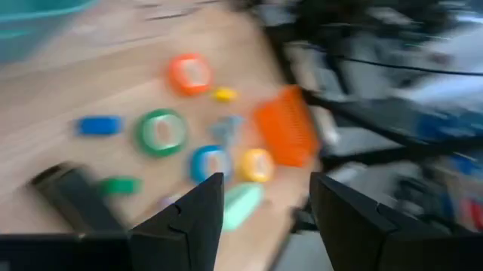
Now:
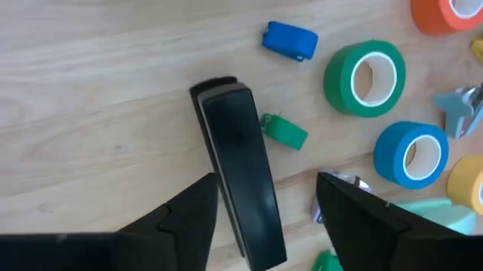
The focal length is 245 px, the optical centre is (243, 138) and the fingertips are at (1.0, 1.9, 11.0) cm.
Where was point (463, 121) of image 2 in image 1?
[230, 136]
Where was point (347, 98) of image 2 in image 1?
[156, 148]
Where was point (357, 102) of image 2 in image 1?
[165, 147]
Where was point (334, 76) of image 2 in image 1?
[142, 137]
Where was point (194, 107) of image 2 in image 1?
[34, 193]
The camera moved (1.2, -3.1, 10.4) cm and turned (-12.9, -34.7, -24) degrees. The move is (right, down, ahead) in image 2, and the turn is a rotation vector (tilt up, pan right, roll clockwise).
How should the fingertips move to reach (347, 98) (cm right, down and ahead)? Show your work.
Match in image 1: (156, 148)
Lens distortion: small
With the camera's turn undone = (156, 148) rotated by (12.9, 34.7, 24) degrees = (321, 88)
Disparity in x = 321 - 347 = -26 px
Pixels from centre = 321 - 243 = 78 px
Depth = (focal length * move right - pixels from centre * move ahead) / disparity = (245 * 1.2 - 78 * 10.4) / (-26) = (294 - 811.2) / (-26) = -517.2 / (-26) = 19.9 cm
Right of the camera = (x - centre x) * depth / focal length = (347 - 243) * 19.9 / 245 = 8.4 cm
Down from the camera = (y - centre y) * depth / focal length = (98 - 138) * 19.9 / 245 = -3.2 cm
From the fingertips = (right, down, depth) - fingertips = (8.4, -3.2, 19.9) - (1.0, 1.9, 11.0) = (7.4, -5.1, 8.9) cm
Between the fingers? no
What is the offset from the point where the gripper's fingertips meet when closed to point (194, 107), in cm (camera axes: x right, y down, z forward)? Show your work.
Match in image 1: (34, 193)
Lens distortion: small
With the camera's turn undone = (34, 193) rotated by (12.9, 34.7, 24) degrees = (222, 89)
Disparity in x = 222 - 194 = 28 px
Pixels from centre = 222 - 243 = -21 px
Depth = (focal length * move right - pixels from centre * move ahead) / disparity = (245 * 1.2 - (-21) * 10.4) / 28 = (294 - (-218.4)) / 28 = 512.4 / 28 = 18.3 cm
Right of the camera = (x - centre x) * depth / focal length = (194 - 243) * 18.3 / 245 = -3.7 cm
Down from the camera = (y - centre y) * depth / focal length = (107 - 138) * 18.3 / 245 = -2.3 cm
From the fingertips = (right, down, depth) - fingertips = (-3.7, -2.3, 18.3) - (1.0, 1.9, 11.0) = (-4.7, -4.2, 7.3) cm
Between the fingers? no
